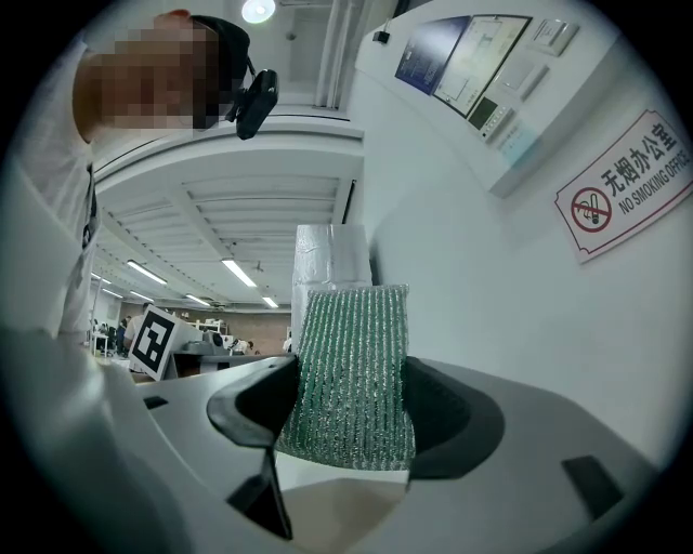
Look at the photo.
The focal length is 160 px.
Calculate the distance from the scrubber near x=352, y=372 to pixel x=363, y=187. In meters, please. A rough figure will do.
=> 1.32 m
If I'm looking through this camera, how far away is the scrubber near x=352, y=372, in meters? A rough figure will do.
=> Estimated at 0.08 m.
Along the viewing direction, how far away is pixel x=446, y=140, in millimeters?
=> The depth is 324 mm.
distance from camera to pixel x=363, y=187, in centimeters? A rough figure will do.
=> Somewhere near 117 cm.
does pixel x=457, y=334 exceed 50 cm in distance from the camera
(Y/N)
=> N
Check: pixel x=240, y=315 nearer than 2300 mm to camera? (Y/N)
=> N
